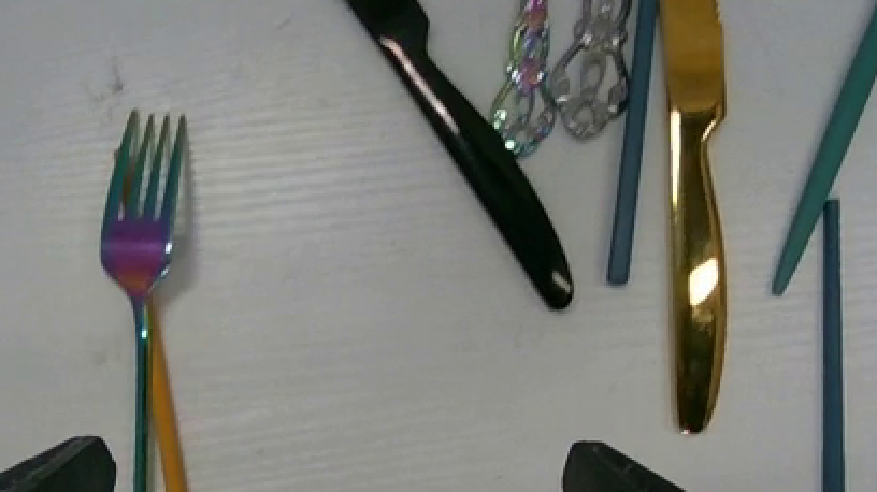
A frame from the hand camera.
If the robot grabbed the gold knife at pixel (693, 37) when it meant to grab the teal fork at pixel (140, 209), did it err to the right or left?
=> Right
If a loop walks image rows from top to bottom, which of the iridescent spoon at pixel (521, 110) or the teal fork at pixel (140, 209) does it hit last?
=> The teal fork
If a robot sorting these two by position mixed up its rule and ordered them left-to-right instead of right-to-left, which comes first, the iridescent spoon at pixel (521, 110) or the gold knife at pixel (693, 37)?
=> The iridescent spoon
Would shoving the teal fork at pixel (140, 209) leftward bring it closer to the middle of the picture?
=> No
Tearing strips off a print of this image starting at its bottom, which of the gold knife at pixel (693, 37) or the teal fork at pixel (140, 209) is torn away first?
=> The teal fork
